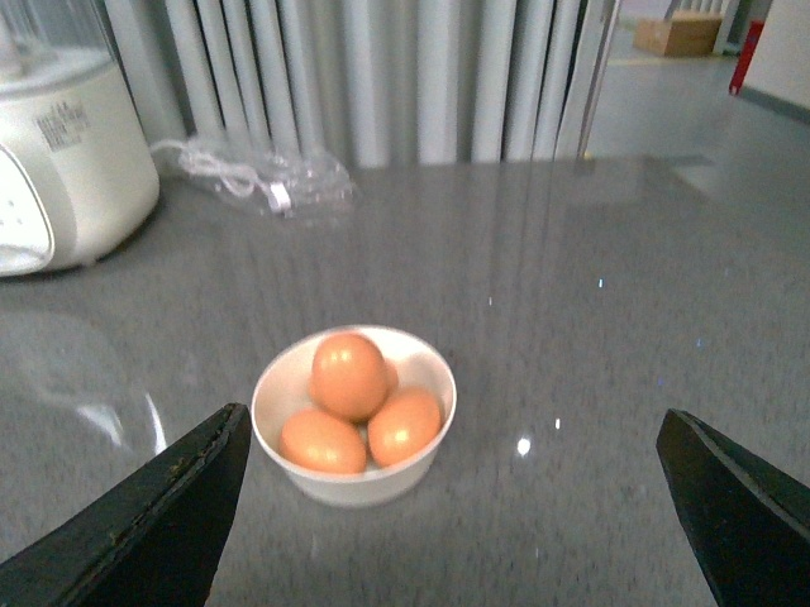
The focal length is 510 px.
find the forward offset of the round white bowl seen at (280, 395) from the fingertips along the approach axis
0.169 metres.

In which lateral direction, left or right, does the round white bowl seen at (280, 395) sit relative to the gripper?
Left.

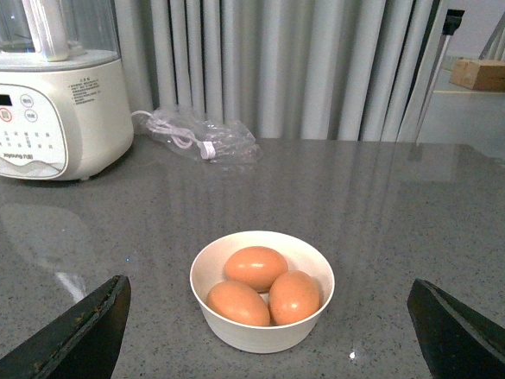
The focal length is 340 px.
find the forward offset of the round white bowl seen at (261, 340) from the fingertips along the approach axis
0.099 metres.

